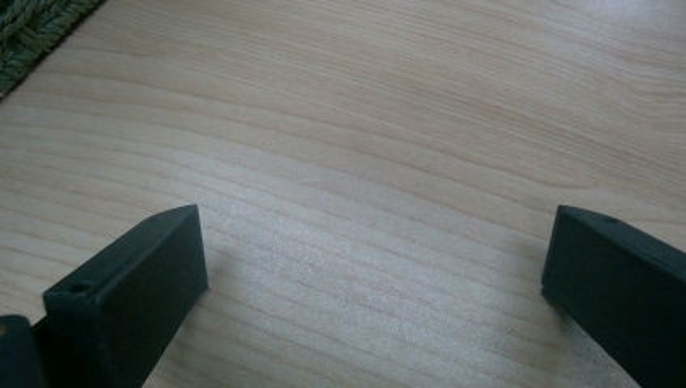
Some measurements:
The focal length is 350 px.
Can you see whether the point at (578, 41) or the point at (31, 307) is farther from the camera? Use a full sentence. Comparing how far the point at (578, 41) and the point at (31, 307) are from the camera, the farther is the point at (578, 41).
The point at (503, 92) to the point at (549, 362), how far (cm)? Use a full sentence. Taking depth into account, the point at (503, 92) and the point at (549, 362) are 8.9 centimeters apart.
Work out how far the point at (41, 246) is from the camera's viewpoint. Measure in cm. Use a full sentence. The camera is separated from the point at (41, 246) by 10.3 centimeters.
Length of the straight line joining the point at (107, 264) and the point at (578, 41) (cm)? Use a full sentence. The point at (107, 264) and the point at (578, 41) sit about 17.2 centimeters from each other.
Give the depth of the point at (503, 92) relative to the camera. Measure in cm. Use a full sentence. From the lens, the point at (503, 92) is about 12.7 centimeters away.
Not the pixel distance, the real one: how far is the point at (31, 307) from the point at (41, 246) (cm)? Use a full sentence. Between the point at (31, 307) and the point at (41, 246), the distance is 1.8 centimeters.
